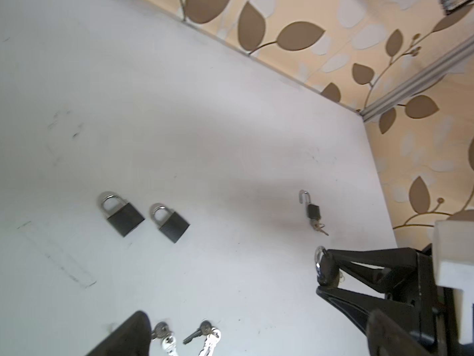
If you convert top-origin pixel y to y-up coordinates using y' = height - y, which has the larger y', the key at (168, 342) or the lock at (126, 217)?
Answer:
the lock
Would the centre of the photo get closer to the lock at (126, 217) if the lock at (126, 217) were nudged slightly rightward?
Answer:
yes
